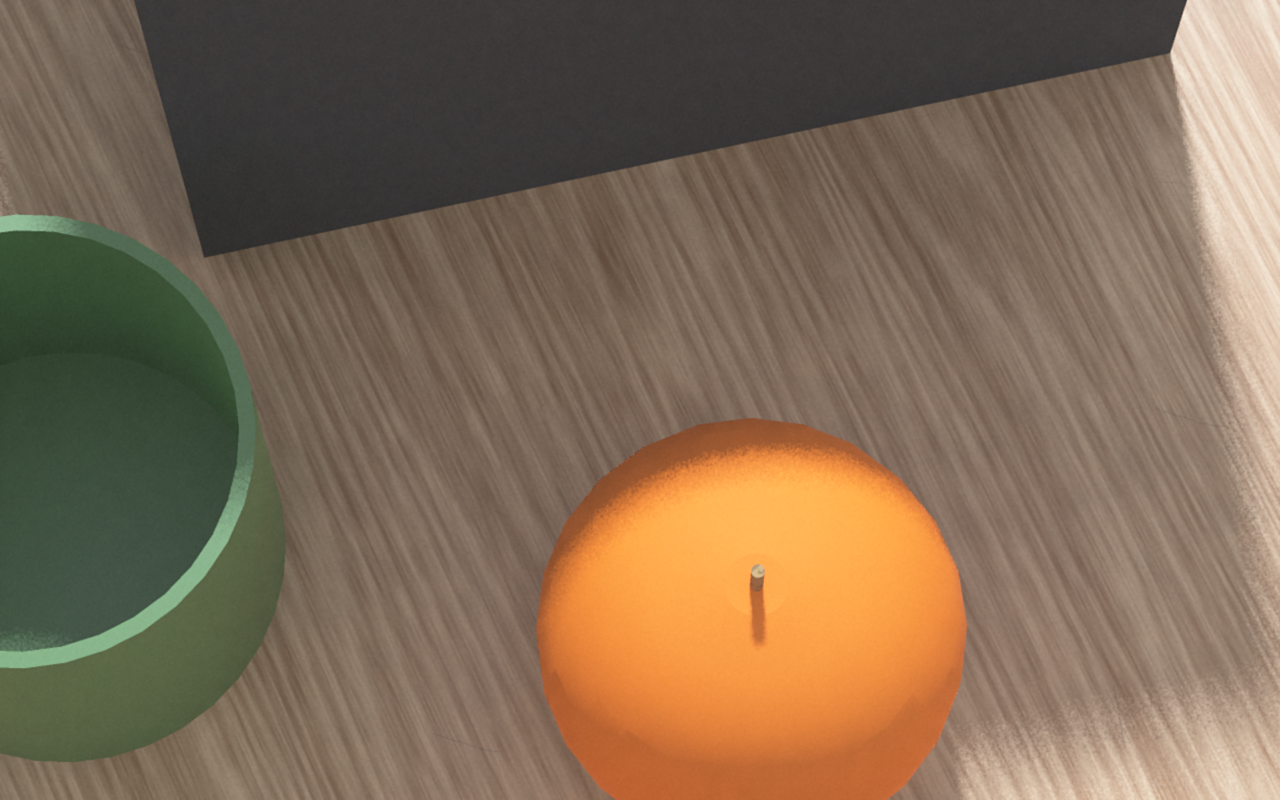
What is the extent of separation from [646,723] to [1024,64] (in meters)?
0.17

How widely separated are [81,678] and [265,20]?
0.408 feet

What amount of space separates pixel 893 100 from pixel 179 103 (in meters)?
0.16

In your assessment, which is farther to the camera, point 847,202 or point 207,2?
point 847,202

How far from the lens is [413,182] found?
3.064 feet

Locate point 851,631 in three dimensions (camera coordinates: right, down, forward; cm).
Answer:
(3.8, 4.2, 85.5)

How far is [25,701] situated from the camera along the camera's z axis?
86.9cm

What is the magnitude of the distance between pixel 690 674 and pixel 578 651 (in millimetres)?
24

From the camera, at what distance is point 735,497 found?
0.86 metres

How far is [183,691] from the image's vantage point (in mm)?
899

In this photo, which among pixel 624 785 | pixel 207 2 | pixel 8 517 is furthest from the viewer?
pixel 8 517

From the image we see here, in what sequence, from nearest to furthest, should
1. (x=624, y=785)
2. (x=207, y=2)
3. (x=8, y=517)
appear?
(x=207, y=2) < (x=624, y=785) < (x=8, y=517)

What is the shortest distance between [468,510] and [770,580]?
0.10m

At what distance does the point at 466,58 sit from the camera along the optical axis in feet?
2.87

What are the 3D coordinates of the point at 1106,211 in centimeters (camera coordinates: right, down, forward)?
(9.4, -3.8, 95.3)

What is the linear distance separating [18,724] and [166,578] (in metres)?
0.05

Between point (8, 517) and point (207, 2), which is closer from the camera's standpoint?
point (207, 2)

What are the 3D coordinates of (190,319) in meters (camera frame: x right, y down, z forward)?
(-0.083, -0.015, 0.876)

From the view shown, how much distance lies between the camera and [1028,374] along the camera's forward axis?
3.094 feet

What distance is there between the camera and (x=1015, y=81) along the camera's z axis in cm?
95.7

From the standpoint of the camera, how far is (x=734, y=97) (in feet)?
3.05

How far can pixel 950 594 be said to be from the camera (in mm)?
875
